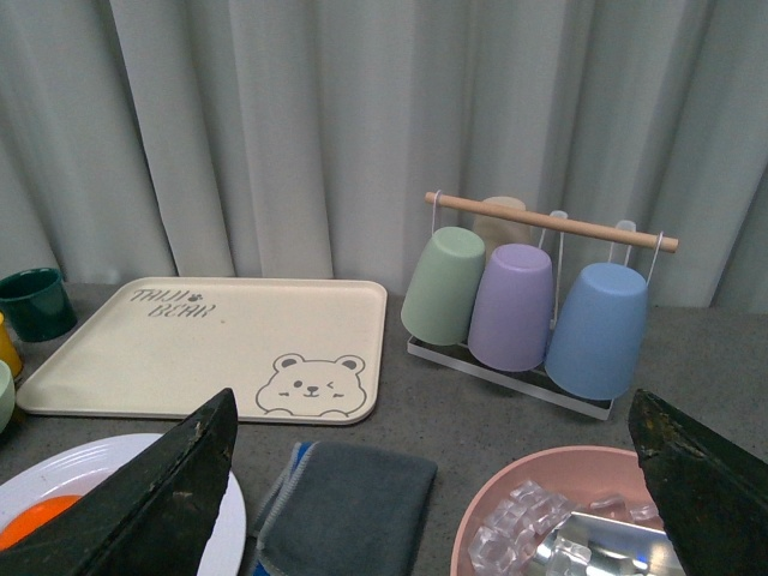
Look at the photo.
Query: Should the gripper head right in the camera's view if it wants to get sideways closer to the pale green cup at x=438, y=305?
Result: yes
Query: Hit the cup rack at x=532, y=383 sideways toward the farthest side edge of the frame. Which way is that, right or left?
Result: left
